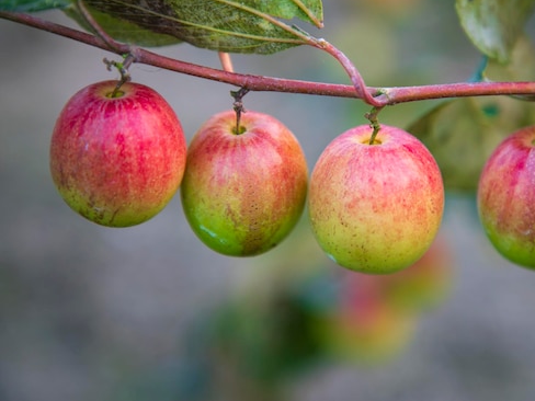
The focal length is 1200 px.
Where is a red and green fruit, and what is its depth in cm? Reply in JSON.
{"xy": [375, 199], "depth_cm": 27.7}
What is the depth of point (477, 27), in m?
0.328
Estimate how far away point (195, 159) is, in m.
0.293
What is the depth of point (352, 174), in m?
0.279
